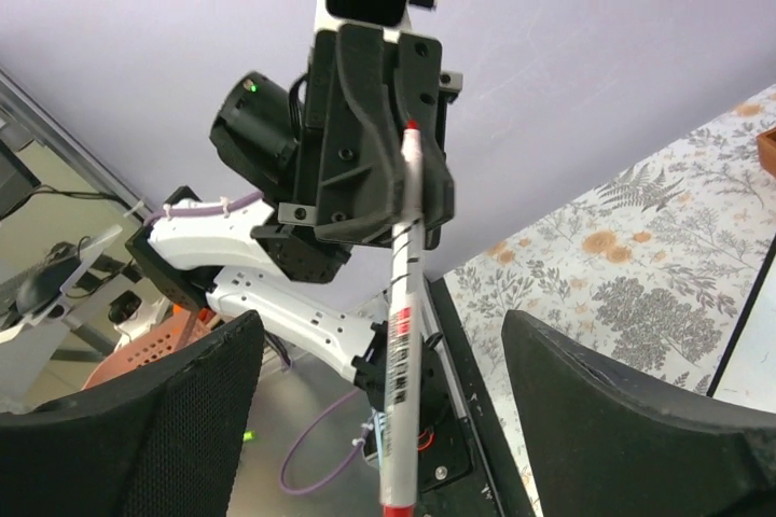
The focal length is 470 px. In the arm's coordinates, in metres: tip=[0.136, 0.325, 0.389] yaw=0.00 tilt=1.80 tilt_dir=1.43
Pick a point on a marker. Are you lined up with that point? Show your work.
Marker: at (398, 449)
Spot straight below the gripper: (388, 324)
Gap right in the image ~ -0.011 m (measured in the arm's xy plane; from this camera angle, the point appears right of the landing spot)
Gap up in the image ~ -0.028 m
Image right, in the arm's axes = (cos(yaw), sin(yaw)) = (cos(0.00), sin(0.00)) = (1.000, 0.000)
Image up, in the arm's axes = (-sin(yaw), cos(yaw)) = (0.000, 1.000)
Move = gap right * image right + gap up * image up = -0.011 * (1.000, 0.000) + (-0.028) * (0.000, 1.000) = (-0.011, -0.028) m
New position = tip + move = (0.136, 0.325) + (-0.011, -0.028) = (0.125, 0.297) m
Length of the move = sqrt((-0.011)**2 + (-0.028)**2) = 0.030 m
Lined up (within 0.02 m)? 0.030 >= 0.02, so no
